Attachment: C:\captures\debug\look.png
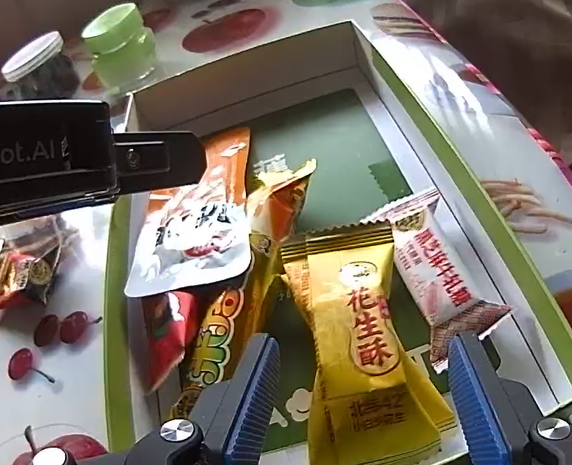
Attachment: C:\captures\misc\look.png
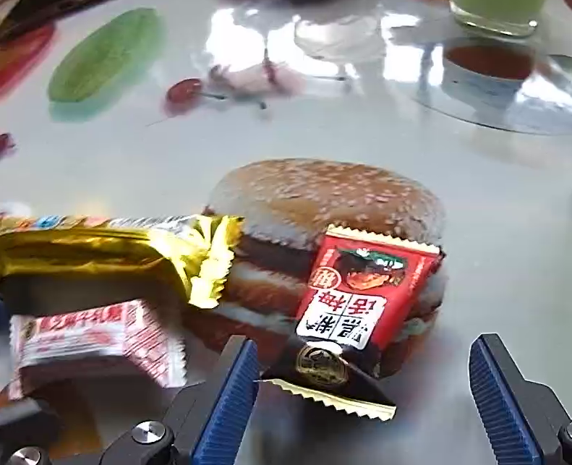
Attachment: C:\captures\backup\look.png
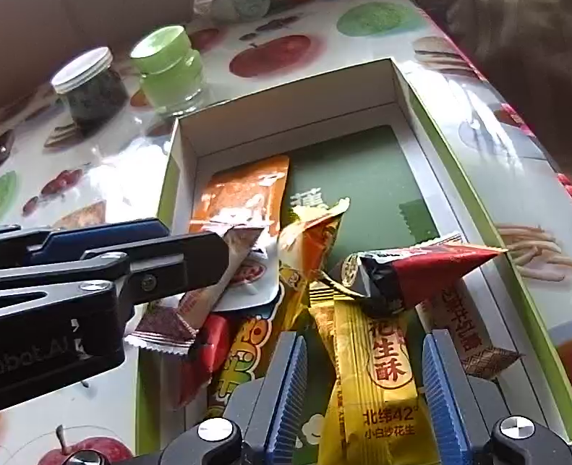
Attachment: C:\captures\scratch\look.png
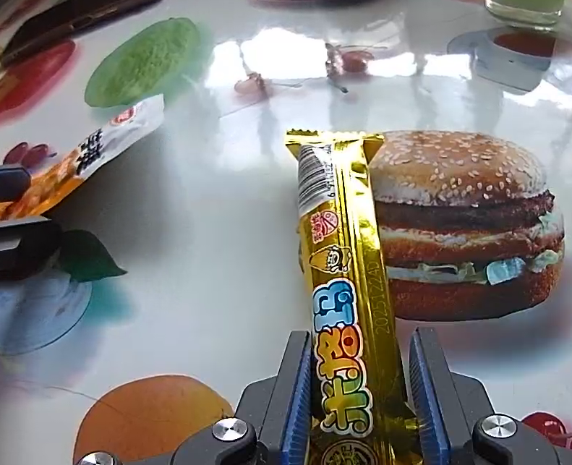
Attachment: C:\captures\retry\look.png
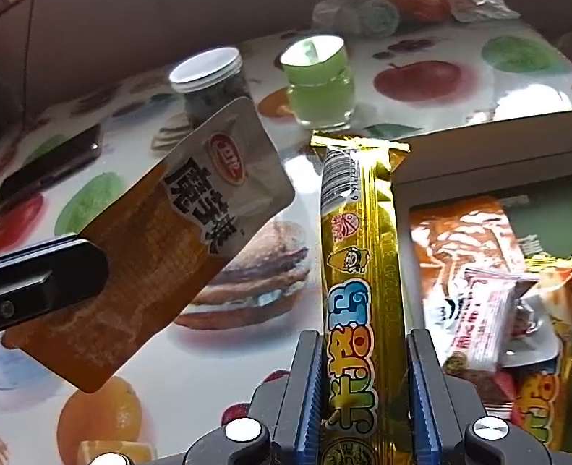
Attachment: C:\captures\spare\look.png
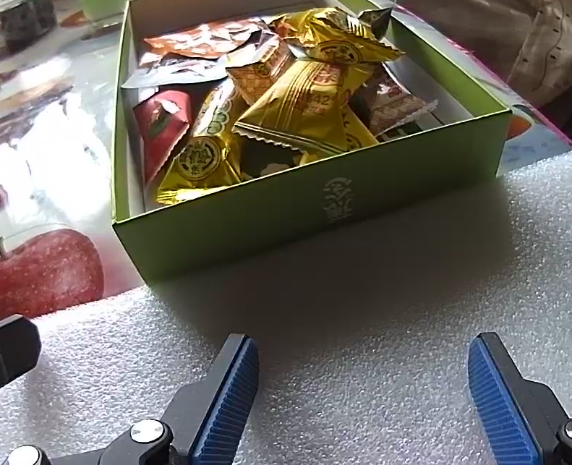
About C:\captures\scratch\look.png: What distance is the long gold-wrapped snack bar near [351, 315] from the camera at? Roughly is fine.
109 mm or so.
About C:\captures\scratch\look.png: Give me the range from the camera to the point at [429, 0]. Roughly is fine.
Roughly 235 mm.
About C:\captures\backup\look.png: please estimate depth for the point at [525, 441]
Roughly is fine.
It's roughly 68 mm from the lens.
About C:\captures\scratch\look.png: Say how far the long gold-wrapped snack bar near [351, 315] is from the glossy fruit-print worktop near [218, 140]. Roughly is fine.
I get 114 mm.
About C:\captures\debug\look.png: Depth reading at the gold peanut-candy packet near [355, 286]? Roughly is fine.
It's about 132 mm away.
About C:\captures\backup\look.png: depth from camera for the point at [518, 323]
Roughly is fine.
The camera is 145 mm from the point at [518, 323].
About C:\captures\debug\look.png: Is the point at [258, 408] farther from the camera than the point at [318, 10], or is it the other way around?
The point at [318, 10] is deeper.
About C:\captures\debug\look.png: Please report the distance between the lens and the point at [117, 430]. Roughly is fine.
The depth is 135 mm.
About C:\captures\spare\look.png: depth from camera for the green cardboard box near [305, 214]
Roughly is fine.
Roughly 151 mm.
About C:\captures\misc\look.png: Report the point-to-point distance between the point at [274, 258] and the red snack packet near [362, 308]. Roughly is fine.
It's about 42 mm.
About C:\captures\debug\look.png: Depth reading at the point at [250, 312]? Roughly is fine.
That's 159 mm.
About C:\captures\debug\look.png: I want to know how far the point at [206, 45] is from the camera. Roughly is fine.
The camera is 372 mm from the point at [206, 45].
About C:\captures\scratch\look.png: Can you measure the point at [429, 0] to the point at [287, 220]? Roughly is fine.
approx 177 mm
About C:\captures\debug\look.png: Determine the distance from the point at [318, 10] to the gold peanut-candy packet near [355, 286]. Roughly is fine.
It's about 309 mm.
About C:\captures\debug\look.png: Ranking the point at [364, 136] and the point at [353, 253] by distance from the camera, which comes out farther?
The point at [364, 136].
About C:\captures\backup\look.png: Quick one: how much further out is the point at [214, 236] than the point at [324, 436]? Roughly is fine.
Depth difference is 36 mm.
